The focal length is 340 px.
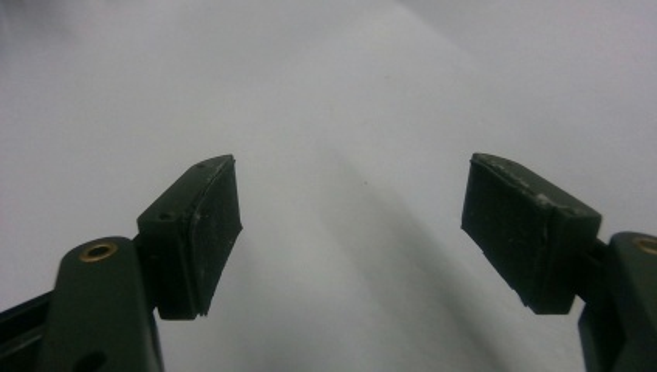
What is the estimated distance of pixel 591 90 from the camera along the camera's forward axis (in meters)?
0.15

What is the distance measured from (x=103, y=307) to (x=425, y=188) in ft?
0.40

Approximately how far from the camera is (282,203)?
0.15m

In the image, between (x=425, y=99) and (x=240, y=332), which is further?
(x=425, y=99)

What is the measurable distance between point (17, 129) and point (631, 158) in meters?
0.33

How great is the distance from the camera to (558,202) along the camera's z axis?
2.86 inches

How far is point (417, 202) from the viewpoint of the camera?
0.14 m

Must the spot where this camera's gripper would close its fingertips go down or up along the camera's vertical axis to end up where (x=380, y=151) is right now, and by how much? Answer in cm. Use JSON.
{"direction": "up", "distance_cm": 2.3}

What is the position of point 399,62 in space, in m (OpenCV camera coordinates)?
(0.038, -0.066, 0.179)

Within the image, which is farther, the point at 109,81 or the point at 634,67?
the point at 109,81

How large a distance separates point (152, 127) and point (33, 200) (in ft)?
0.25

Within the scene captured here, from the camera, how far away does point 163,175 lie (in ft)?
0.57

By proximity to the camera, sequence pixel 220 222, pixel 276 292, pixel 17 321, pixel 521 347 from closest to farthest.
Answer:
pixel 17 321, pixel 220 222, pixel 521 347, pixel 276 292

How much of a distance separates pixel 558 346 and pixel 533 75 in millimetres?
119

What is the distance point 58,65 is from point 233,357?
0.24m

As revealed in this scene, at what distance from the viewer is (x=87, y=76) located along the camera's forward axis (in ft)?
0.73

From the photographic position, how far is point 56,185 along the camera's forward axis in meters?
0.19

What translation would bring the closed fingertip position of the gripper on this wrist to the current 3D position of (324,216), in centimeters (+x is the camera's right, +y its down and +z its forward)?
(-1.0, 0.7, 3.6)

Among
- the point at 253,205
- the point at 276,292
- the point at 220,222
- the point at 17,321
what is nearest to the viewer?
the point at 17,321

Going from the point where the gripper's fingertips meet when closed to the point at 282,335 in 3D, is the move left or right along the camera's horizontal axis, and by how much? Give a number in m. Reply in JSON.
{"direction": "left", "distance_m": 0.026}

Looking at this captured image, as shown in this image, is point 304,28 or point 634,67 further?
point 304,28

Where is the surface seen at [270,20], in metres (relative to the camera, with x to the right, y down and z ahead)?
(-0.037, -0.105, 0.214)

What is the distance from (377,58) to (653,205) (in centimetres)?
13.5

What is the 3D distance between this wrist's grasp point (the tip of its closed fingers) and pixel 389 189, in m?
0.04

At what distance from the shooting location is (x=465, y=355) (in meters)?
0.12

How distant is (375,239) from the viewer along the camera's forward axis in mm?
139

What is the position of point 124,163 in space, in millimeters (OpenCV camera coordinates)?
(-111, -12, 183)
